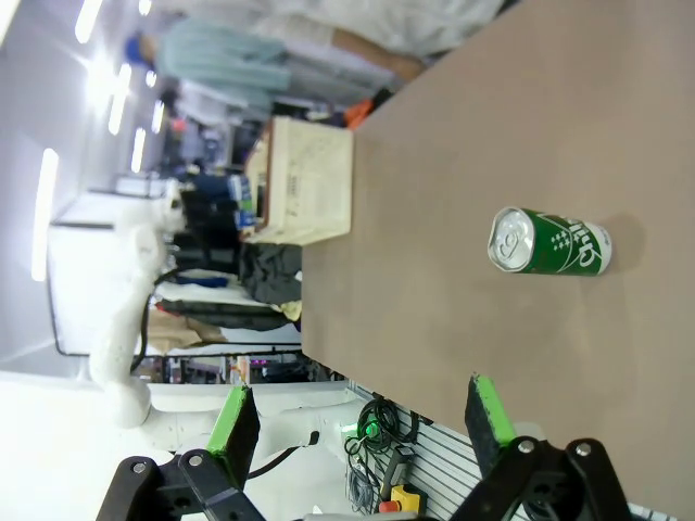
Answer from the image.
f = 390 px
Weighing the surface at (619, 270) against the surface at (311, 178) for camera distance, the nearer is the surface at (619, 270).
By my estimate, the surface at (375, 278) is 0.798m from the camera.
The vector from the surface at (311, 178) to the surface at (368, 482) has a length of 0.817m.
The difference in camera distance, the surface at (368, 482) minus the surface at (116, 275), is -1.008m.
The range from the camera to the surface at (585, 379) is 0.351m.
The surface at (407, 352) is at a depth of 0.675m.
